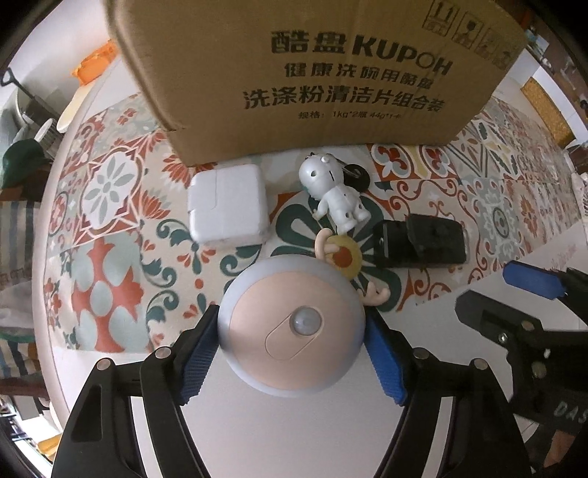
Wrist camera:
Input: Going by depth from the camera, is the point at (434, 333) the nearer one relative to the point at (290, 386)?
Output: No
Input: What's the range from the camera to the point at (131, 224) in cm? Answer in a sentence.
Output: Its depth is about 14.0 cm.
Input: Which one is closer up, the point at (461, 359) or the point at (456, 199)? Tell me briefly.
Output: the point at (461, 359)
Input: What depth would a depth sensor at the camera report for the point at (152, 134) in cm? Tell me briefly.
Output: Approximately 16.1 cm.
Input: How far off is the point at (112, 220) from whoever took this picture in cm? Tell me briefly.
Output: Roughly 14.0 cm.
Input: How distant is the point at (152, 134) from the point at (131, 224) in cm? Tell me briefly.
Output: About 9.1 cm, straight-line.
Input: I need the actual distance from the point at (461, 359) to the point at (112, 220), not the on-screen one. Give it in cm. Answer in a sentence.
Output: It's about 29.9 cm.
